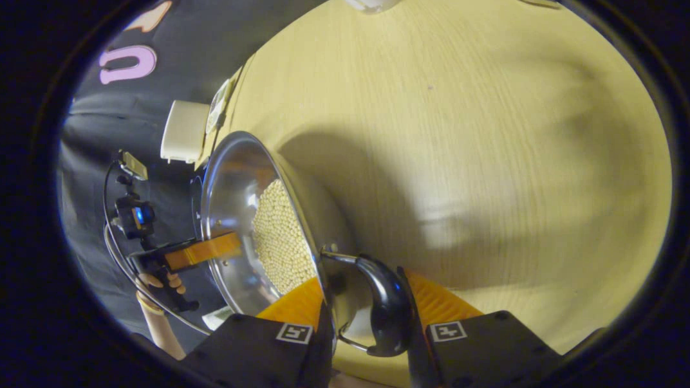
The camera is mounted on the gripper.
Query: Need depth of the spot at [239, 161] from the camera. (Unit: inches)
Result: Approximately 9.1in
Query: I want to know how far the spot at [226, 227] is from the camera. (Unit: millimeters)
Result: Approximately 286mm
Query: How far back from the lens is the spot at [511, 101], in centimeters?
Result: Approximately 10.1cm
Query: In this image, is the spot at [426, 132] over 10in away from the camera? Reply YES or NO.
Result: NO
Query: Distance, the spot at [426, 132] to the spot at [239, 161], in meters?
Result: Approximately 0.212m
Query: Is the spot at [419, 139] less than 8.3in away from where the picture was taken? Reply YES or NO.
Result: YES
